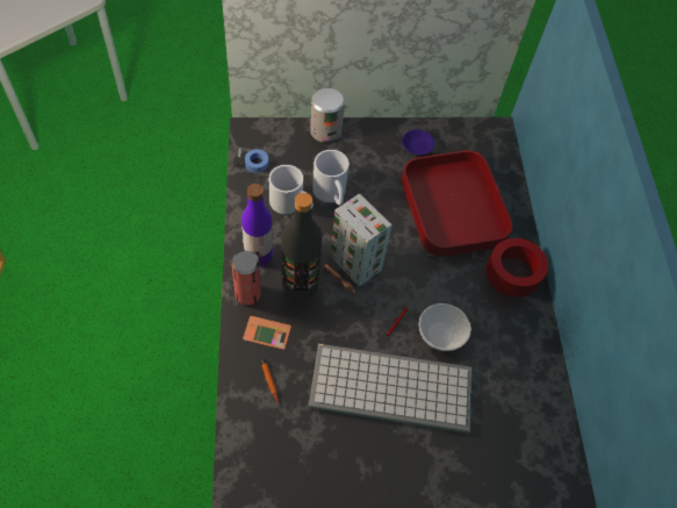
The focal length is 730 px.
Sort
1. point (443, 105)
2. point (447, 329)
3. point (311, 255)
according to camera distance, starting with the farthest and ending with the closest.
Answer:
1. point (443, 105)
2. point (447, 329)
3. point (311, 255)

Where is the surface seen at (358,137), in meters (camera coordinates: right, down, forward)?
(0.046, -0.274, 1.741)

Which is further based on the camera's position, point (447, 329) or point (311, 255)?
point (447, 329)

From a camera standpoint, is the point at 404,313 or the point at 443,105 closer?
the point at 404,313

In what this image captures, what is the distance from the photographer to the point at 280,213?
1.613m

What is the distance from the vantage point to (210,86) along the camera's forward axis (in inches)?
109.54

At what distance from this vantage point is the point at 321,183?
62.48 inches

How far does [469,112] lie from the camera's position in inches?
79.25

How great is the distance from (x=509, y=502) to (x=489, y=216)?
61.3 centimetres

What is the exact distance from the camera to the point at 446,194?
65.55 inches

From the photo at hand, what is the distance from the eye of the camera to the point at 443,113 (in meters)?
2.011

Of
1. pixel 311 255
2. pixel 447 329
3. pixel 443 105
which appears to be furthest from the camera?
pixel 443 105

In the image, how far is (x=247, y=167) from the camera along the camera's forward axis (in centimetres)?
166.6

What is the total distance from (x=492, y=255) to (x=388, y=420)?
1.350 feet

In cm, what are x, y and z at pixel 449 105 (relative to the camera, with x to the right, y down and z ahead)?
(29.6, -39.7, 198.5)

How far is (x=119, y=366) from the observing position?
2166 millimetres

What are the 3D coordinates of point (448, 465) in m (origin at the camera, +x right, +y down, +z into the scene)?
(0.200, 0.385, 1.348)

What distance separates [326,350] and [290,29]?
78.5 centimetres

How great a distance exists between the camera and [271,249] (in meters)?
1.515

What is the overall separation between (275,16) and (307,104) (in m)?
0.301

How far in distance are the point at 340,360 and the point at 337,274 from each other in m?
0.195

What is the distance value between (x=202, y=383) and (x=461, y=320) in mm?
974
